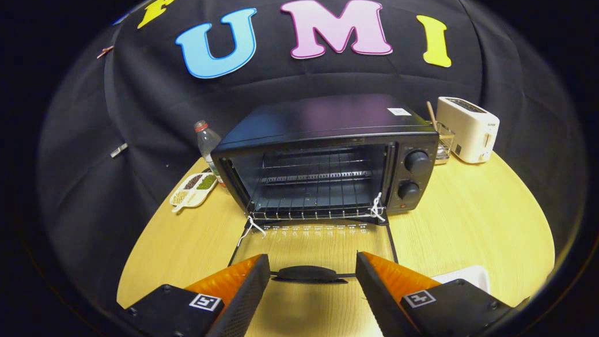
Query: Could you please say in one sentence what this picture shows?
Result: A two-fingered gripper faces a black toaster oven with its door open on a light wooden table, with colourful letters on a dark cloth behind it.
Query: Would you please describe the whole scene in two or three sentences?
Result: A wide-angle view shows a black toaster oven with its door lowered on a light wooden table, with a clear bottle and a small divided dish on its left and a white toaster on its right. Behind the table hangs a dark cloth with large colourful letters on it. The black and orange fingers of a gripper reach in from the bottom of the picture.
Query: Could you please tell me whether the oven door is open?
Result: Yes, the oven door is open.
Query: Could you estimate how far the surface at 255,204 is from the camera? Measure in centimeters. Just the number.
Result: 33.7
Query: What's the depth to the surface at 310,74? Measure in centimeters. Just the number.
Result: 58.0
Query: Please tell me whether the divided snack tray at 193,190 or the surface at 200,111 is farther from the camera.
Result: surface at 200,111
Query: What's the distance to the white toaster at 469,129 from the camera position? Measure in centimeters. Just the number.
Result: 34.5
